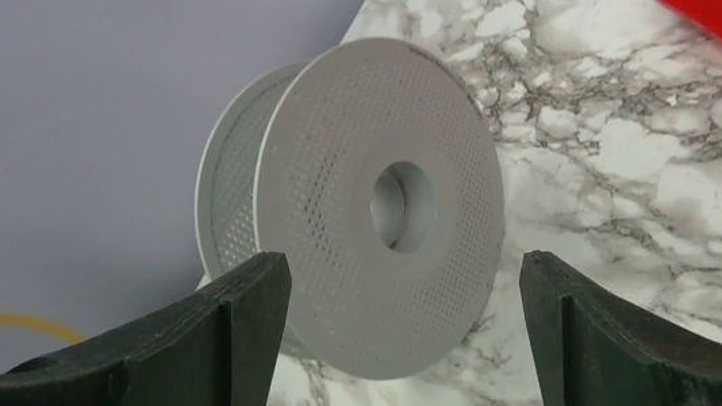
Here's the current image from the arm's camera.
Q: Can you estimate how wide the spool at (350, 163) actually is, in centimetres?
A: Just about 20.4 cm.
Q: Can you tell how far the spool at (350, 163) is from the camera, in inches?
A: Depth: 11.2 in.
